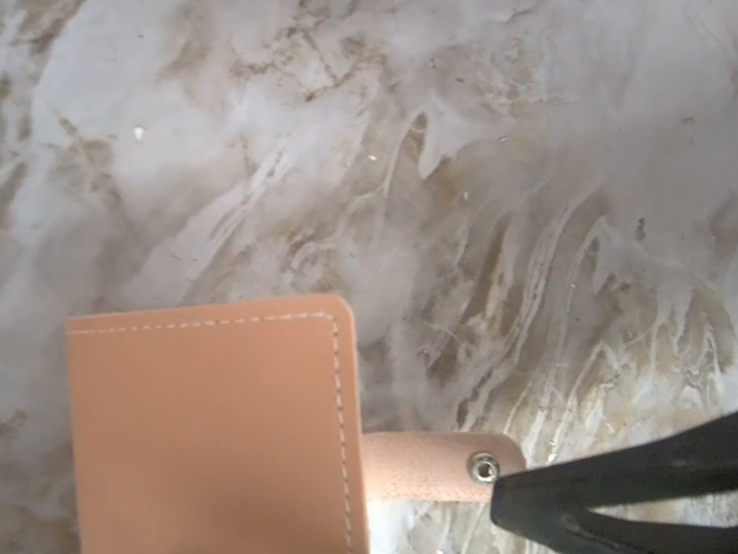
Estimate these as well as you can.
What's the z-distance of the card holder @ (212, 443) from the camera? Looks like 8.5 cm.
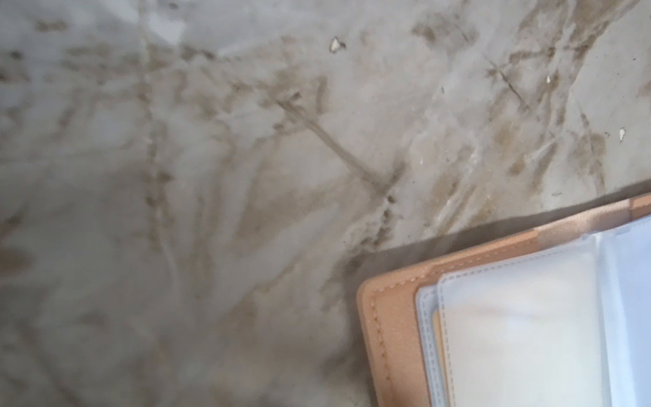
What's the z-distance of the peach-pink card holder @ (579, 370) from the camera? Looks like 10.7 cm.
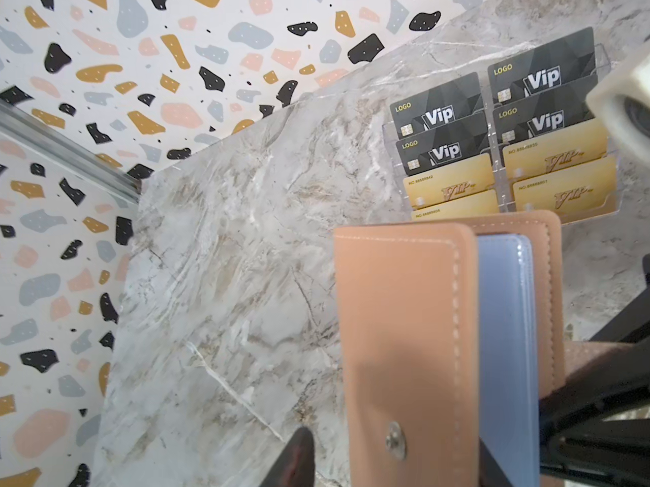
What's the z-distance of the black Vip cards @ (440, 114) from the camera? Looks like 31.8 cm.
